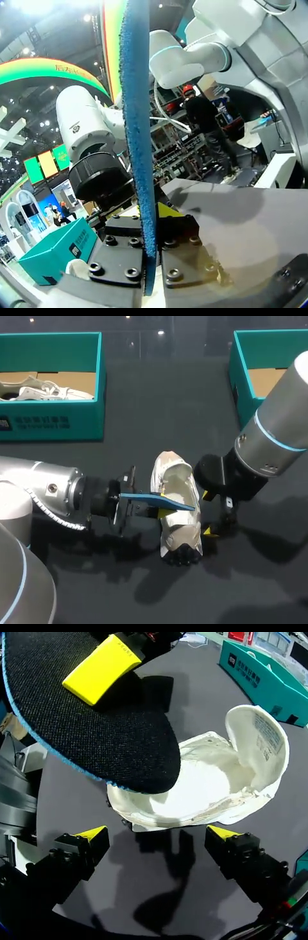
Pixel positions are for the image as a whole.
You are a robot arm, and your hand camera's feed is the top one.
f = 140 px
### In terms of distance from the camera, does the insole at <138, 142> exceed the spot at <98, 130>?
no

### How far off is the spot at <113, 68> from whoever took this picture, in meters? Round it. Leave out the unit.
4.45

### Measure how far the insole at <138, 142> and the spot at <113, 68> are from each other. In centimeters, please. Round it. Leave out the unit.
576

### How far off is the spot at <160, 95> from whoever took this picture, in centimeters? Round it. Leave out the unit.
246

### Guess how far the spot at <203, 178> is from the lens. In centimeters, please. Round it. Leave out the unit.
262

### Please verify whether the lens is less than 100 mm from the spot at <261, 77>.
no

